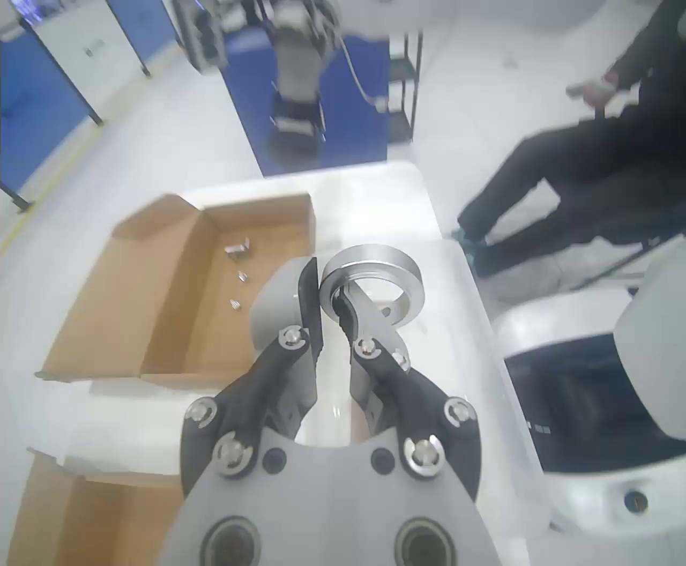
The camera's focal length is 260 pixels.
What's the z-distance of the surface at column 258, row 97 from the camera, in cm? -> 99.1 centimeters
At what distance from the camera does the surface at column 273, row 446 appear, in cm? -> 6.2 centimeters
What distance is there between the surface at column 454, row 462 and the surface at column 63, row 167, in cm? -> 386.7 centimeters
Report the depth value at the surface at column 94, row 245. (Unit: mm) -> 1709 millimeters
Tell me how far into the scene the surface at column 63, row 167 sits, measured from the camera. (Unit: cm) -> 241.7 centimeters
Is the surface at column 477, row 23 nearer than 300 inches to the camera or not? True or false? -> true
